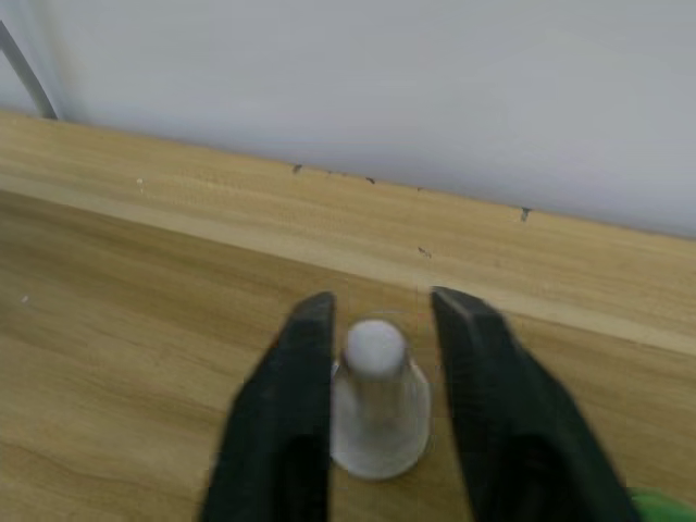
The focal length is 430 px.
What is the distance between the camera and the small white cap located at x=376, y=348? Round it.
9 cm
